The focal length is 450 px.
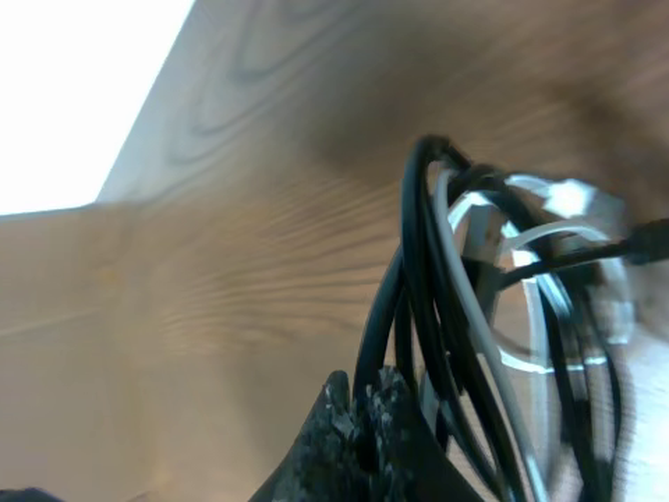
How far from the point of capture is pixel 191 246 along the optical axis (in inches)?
22.41

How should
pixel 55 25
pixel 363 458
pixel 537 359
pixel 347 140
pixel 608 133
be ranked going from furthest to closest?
pixel 55 25 → pixel 347 140 → pixel 537 359 → pixel 608 133 → pixel 363 458

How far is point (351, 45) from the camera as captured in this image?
29.2 centimetres

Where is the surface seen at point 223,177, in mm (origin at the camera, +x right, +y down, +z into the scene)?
(-112, -75, 468)

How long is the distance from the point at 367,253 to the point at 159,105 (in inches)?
15.23

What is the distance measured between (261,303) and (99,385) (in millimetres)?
652

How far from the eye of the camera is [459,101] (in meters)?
0.238

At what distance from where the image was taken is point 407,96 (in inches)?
10.42

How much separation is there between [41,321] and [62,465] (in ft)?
0.892

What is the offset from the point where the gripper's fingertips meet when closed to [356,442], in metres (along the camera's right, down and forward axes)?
(-0.001, -0.007, -0.030)

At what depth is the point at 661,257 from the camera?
0.178 meters

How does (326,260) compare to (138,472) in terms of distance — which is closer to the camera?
(326,260)

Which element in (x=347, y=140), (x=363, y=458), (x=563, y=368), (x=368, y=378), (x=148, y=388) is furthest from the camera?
(x=148, y=388)

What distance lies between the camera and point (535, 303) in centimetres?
21.3

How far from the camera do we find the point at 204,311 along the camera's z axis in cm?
57.7

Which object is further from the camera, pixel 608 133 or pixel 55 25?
pixel 55 25

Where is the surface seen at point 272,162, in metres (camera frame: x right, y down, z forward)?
(-0.053, -0.076, 0.392)

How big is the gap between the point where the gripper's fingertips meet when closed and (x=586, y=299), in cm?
15.0

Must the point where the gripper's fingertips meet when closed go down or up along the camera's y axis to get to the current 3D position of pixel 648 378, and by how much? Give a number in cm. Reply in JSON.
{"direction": "down", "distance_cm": 2.1}

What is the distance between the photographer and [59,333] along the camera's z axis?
905mm

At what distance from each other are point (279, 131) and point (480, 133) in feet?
0.622

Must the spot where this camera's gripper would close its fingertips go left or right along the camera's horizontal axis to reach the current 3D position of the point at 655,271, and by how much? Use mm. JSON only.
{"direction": "right", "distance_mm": 129}

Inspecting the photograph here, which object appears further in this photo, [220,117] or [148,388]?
[148,388]

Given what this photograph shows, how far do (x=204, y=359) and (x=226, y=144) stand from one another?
30.4cm

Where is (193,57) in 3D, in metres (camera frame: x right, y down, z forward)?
(-0.145, -0.199, 0.470)

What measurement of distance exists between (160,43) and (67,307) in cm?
63.2

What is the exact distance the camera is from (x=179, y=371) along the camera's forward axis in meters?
0.707
